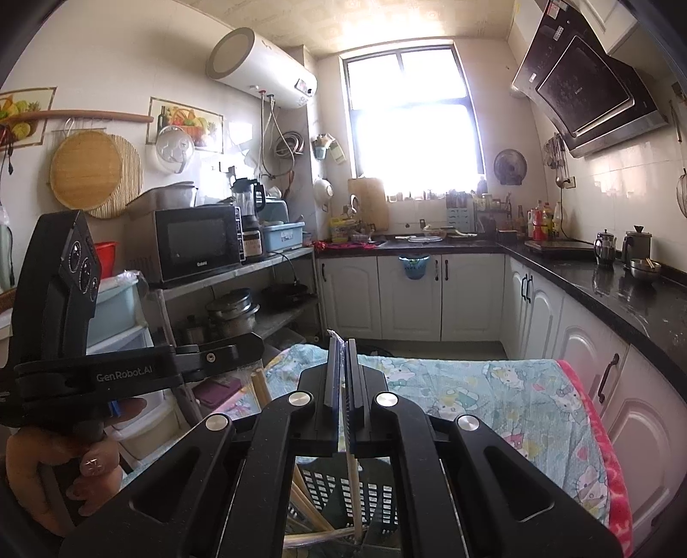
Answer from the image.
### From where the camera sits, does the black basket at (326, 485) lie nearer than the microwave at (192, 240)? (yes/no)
yes

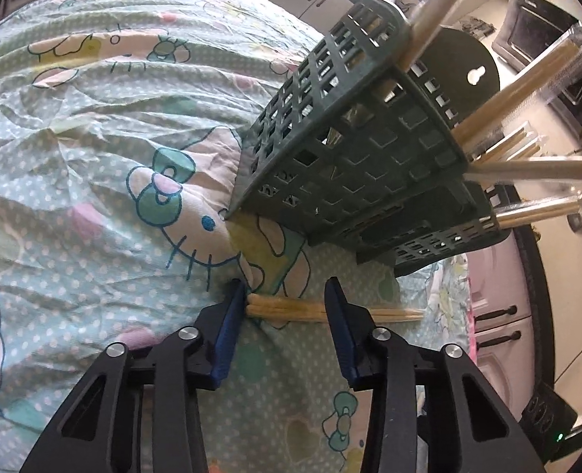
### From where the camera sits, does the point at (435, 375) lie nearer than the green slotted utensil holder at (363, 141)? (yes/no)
yes

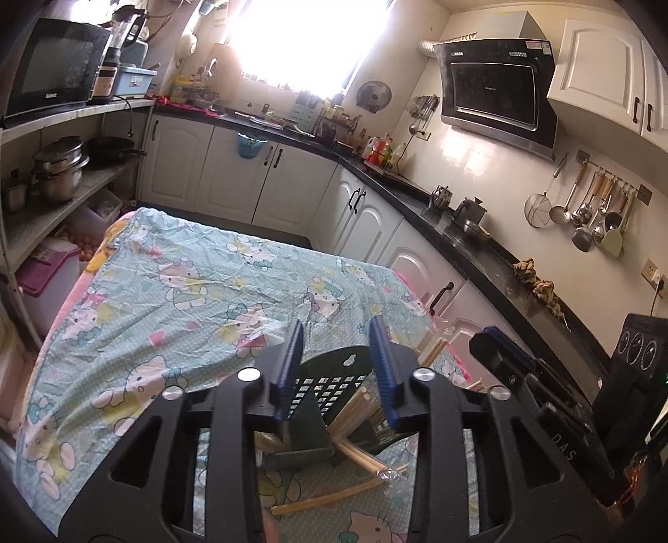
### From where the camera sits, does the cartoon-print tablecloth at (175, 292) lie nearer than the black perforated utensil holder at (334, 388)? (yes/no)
no

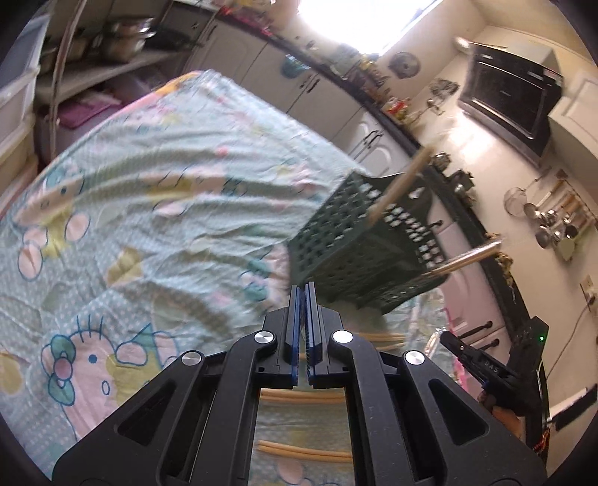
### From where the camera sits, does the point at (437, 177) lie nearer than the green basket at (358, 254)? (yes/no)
no

